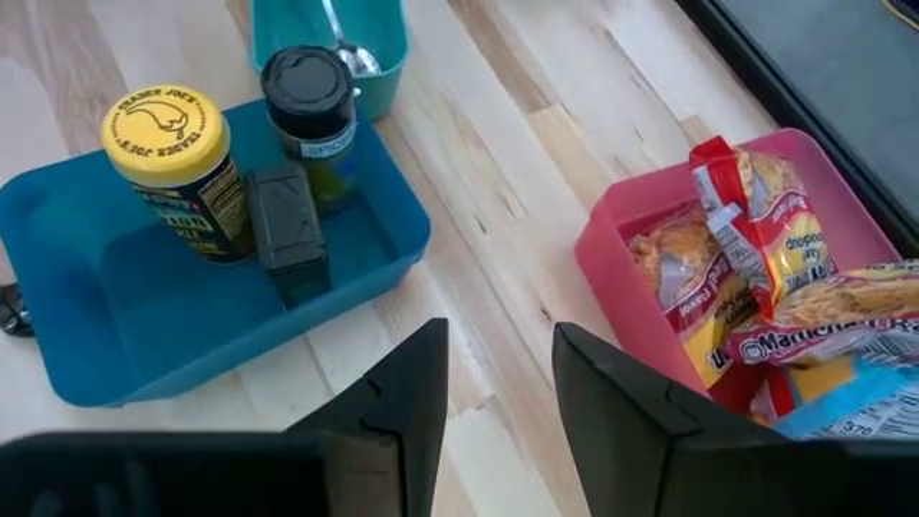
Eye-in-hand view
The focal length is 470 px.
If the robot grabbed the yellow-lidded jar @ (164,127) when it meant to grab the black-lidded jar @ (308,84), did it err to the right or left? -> Left.
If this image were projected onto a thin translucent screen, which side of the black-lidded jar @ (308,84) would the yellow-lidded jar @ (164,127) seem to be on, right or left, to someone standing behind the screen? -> Right.
